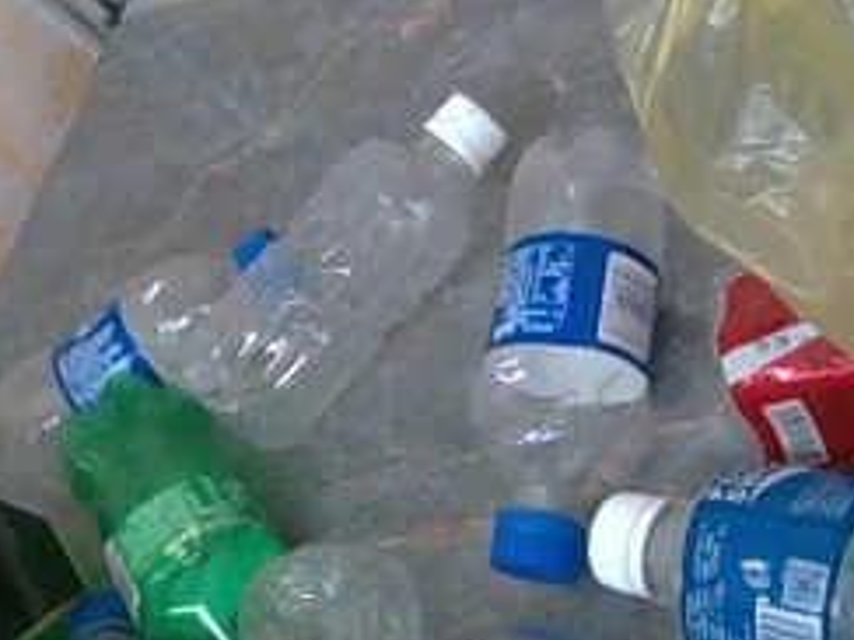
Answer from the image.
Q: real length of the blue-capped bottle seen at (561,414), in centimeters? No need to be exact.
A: 16 cm
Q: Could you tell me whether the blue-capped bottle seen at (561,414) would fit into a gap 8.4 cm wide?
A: yes
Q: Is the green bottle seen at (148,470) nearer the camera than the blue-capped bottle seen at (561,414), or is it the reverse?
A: the blue-capped bottle
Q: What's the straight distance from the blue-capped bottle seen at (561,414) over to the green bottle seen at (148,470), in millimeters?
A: 178 mm
